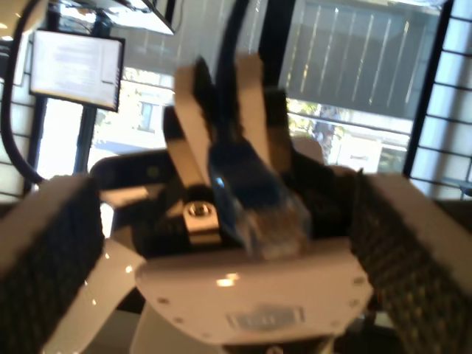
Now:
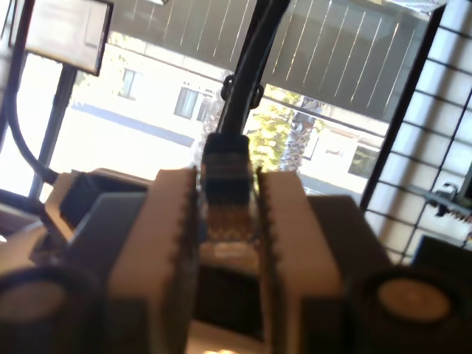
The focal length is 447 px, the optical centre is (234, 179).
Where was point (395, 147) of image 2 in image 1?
[422, 142]
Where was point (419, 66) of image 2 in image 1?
[435, 59]
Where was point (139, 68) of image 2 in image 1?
[155, 100]
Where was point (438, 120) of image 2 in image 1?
[463, 110]
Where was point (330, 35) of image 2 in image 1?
[340, 41]
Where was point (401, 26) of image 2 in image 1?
[411, 23]
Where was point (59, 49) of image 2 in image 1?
[77, 89]
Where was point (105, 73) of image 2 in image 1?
[124, 109]
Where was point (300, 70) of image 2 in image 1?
[314, 80]
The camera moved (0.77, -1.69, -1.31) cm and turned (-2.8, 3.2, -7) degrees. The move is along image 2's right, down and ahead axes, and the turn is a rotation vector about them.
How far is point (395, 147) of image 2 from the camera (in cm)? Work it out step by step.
Same point in image 1: (422, 142)
Lens distortion: small
With the camera's turn undone = (422, 142) rotated by (2.8, -3.2, 7) degrees = (398, 142)
Parallax in y = 142 - 147 = -5 px, too small to triangulate
Depth ≈ 253.1 cm
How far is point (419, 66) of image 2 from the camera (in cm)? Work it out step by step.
Same point in image 1: (435, 59)
Lens distortion: small
With the camera's turn undone = (435, 59) rotated by (2.8, -3.2, 7) degrees = (422, 62)
Parallax in y = 62 - 66 = -4 px, too small to triangulate
Depth ≈ 247.9 cm
